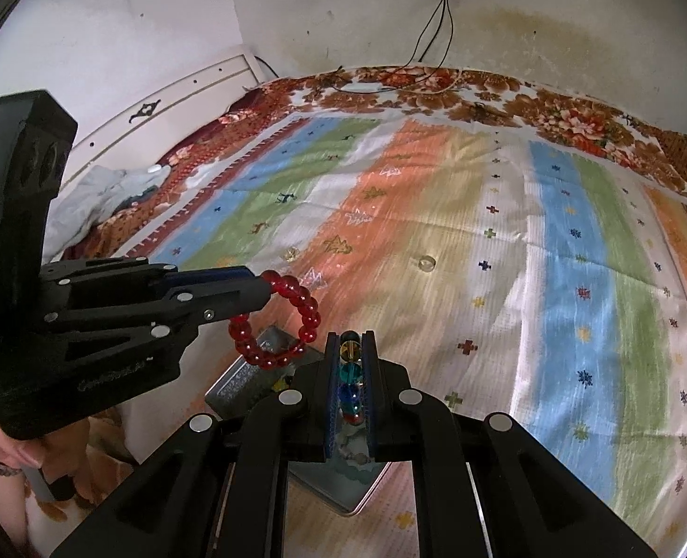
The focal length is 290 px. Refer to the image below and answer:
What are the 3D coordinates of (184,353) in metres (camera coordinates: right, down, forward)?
(-0.187, 0.088, 0.295)

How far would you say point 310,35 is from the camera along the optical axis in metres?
0.880

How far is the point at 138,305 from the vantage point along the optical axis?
0.293ft

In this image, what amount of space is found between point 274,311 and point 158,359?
242 millimetres

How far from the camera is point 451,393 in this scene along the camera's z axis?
0.232 meters

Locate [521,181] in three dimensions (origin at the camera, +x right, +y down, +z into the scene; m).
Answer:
(0.311, -0.171, 0.419)

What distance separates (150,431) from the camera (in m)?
0.229

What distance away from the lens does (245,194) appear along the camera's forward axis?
1.711ft

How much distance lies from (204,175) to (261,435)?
0.724 m

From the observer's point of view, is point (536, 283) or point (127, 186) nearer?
point (536, 283)

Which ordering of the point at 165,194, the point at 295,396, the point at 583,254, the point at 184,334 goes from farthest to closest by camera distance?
1. the point at 165,194
2. the point at 583,254
3. the point at 184,334
4. the point at 295,396

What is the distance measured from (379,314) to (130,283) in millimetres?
239

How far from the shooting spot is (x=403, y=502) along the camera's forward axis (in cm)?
17.1

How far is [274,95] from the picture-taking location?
0.939 m

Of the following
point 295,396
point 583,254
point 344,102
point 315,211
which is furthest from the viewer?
point 344,102

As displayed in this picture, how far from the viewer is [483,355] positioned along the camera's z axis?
25.0 cm

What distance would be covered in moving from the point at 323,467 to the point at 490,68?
1.155 m

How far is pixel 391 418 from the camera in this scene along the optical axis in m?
0.074

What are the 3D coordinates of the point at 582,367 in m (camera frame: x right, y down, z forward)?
(0.248, 0.094, 0.214)

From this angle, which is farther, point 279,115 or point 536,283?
point 279,115

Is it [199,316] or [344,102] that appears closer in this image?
[199,316]

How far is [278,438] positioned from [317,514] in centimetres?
18.6

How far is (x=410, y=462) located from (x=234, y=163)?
0.704m
